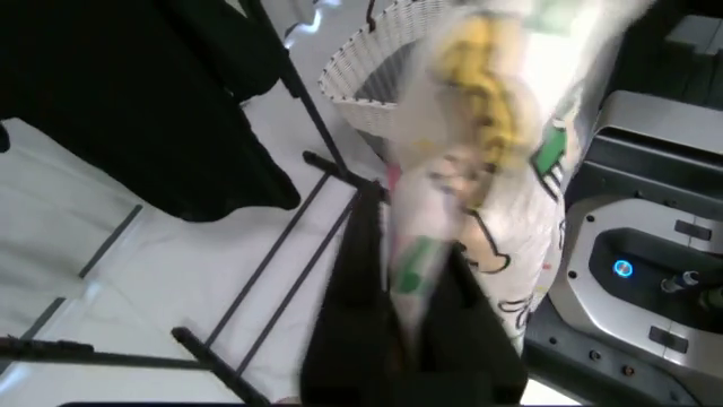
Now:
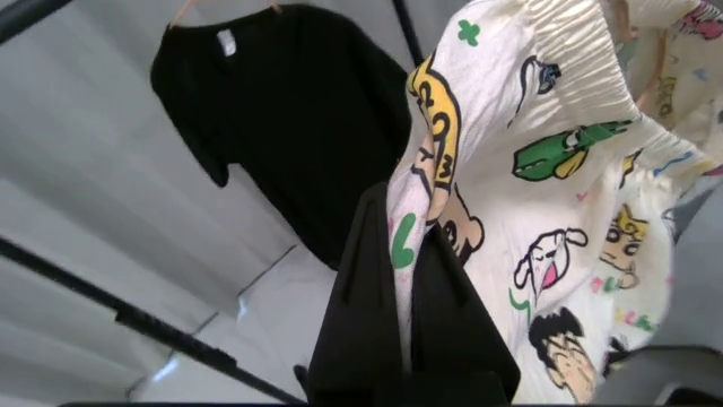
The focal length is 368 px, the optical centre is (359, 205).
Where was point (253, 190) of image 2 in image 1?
[68, 151]
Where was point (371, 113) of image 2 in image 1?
[178, 39]
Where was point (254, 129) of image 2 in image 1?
[26, 70]
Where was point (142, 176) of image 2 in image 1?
out of view
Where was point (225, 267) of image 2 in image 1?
[57, 248]
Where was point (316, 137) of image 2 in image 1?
[119, 74]
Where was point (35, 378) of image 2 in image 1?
out of view
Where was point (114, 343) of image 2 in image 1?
out of view
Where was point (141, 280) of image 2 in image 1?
out of view
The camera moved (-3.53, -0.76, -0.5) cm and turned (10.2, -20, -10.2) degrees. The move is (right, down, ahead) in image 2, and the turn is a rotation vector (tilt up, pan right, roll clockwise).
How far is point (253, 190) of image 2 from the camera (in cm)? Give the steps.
Match in image 1: (68, 151)
Lens distortion: small
Without the rotation = (68, 151) rotated by (-10.2, 20, 10.2) degrees = (245, 190)
Parallax in x = 245 - 253 = -8 px, too small to triangulate
Depth by eye: about 138.3 cm
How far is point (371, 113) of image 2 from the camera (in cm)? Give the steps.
Match in image 1: (178, 39)
Lens distortion: small
Without the rotation = (178, 39) rotated by (-10.2, 20, 10.2) degrees = (346, 109)
Parallax in x = 346 - 371 = -25 px
Pixels from centre = 346 - 359 = -13 px
Depth = (focal length * move right - pixels from centre * move ahead) / parallax = (368 * (-3.53) - (-13) * (-0.5)) / (-25) = (-1299.04 - 6.5) / (-25) = -1305.54 / (-25) = 52.2 cm
